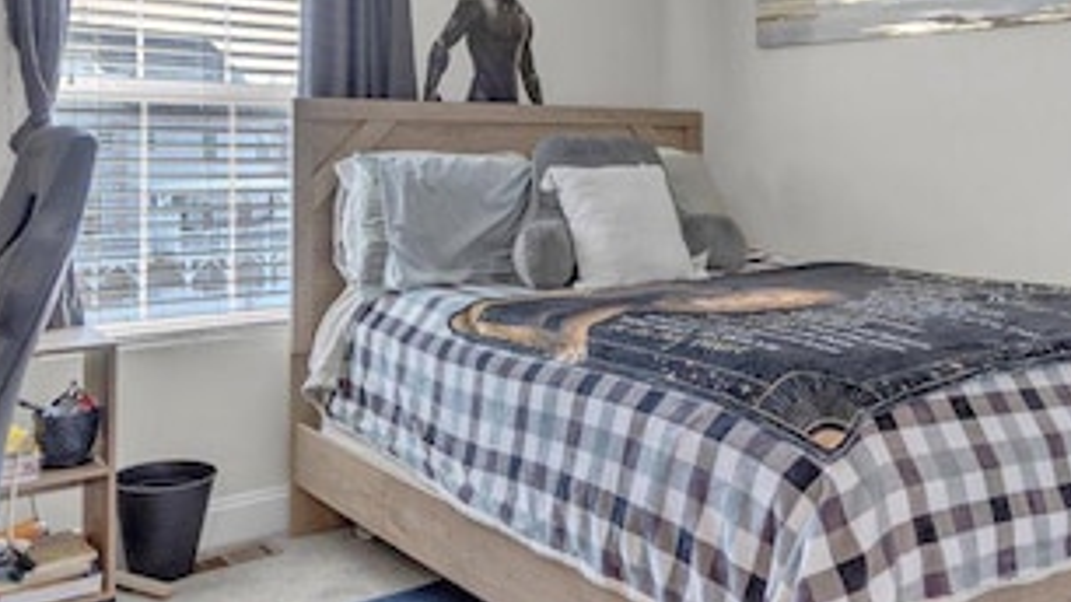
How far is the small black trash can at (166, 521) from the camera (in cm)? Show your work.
Opposite edges: (167, 459), (168, 584)
Real size ≈ 33.7 cm
Apparent size = √((168 − 167)² + (584 − 459)²) = 125 px
Focal length ≈ 1090 px
Depth = focal length × real size ÷ apparent size = 1090 × 33.7 ÷ 125 = 293.9 cm
